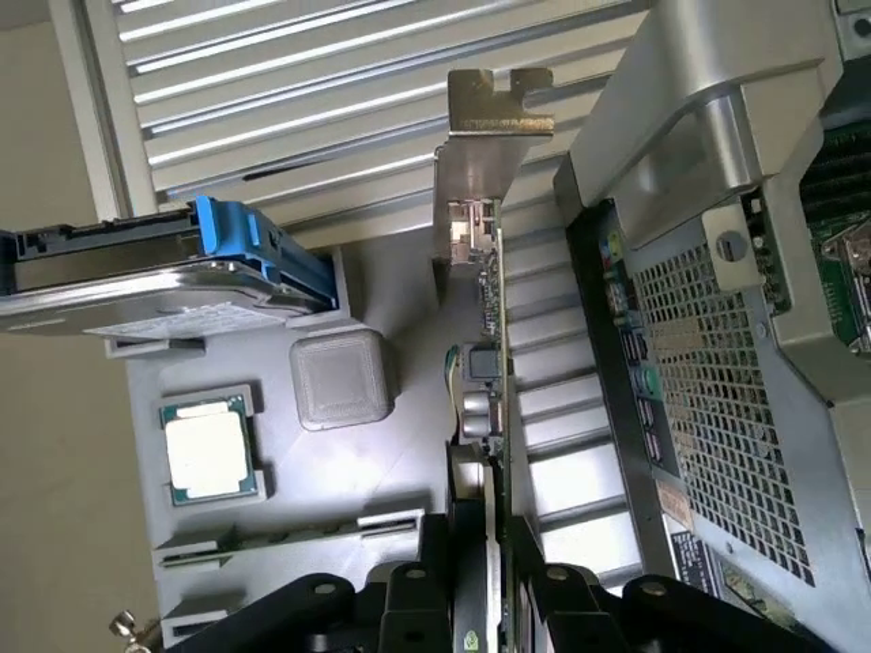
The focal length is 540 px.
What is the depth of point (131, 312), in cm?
18.2
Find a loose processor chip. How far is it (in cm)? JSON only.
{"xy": [206, 449], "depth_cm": 28.8}
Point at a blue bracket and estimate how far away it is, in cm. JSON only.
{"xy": [230, 231], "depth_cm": 15.6}
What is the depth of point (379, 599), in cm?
9.8
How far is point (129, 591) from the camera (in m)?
1.191
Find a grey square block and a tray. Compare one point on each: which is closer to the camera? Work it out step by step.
Grey square block: at (339, 381), depth ~ 16.2 cm
Tray: at (393, 463), depth ~ 30.0 cm
Comparison: 16.2 < 30.0
Answer: grey square block
